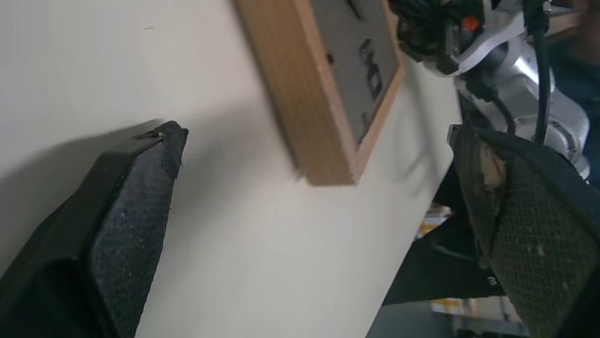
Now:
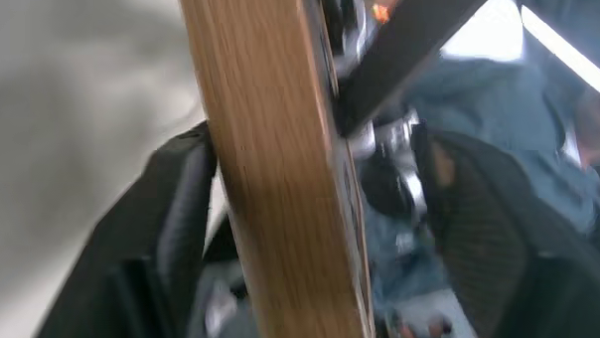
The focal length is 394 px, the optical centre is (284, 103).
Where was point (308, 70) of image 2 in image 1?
moved
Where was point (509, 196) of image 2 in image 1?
on the gripper
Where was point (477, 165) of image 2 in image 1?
on the gripper
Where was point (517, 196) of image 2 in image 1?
on the gripper
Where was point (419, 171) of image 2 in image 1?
on the gripper
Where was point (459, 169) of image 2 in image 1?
on the gripper
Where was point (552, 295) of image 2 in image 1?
on the gripper
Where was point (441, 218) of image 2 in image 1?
on the gripper
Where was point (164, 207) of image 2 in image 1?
on the gripper
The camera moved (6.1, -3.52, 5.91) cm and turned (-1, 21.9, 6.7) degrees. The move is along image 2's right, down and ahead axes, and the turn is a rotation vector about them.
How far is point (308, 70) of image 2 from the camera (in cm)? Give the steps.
In image 1: it moved, so can't triangulate
Estimated depth ≈ 8.0 cm
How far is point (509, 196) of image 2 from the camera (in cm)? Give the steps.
In image 1: it moves with the camera, so can't triangulate
Estimated depth ≈ 6.6 cm
